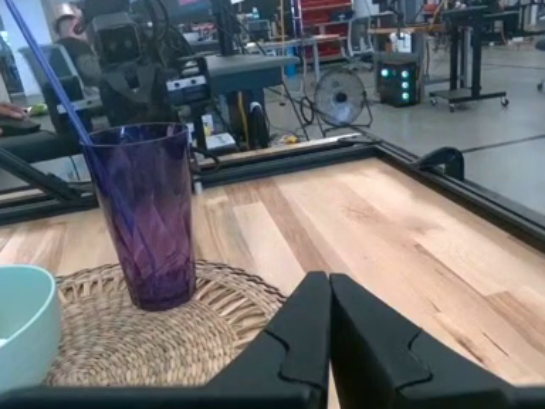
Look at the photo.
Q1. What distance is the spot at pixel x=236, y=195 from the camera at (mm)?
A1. 694

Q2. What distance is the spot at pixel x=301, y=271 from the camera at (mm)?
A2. 454

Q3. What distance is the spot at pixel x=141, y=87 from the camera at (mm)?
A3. 517

